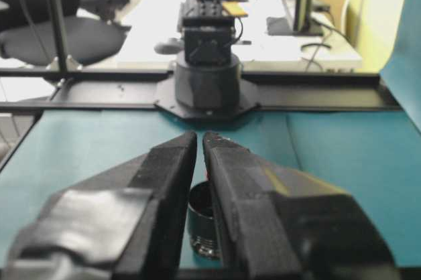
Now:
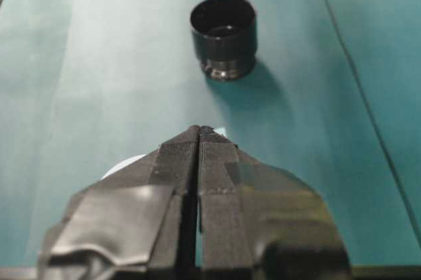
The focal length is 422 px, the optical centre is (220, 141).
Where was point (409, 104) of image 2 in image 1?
out of view
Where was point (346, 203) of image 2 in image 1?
out of view
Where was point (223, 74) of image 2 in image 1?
[210, 251]
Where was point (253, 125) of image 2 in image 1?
out of view
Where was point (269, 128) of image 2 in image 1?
out of view
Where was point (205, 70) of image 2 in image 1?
[194, 245]
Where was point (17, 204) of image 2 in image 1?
out of view
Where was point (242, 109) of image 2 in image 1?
out of view
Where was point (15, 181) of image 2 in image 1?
out of view
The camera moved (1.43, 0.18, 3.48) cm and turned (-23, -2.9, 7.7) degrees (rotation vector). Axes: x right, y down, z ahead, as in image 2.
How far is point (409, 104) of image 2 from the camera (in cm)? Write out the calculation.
Same point in image 1: out of view, so can't triangulate
Depth: about 42.7 cm
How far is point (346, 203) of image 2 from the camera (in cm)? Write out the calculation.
Same point in image 1: out of view, so can't triangulate
Depth: about 36.9 cm
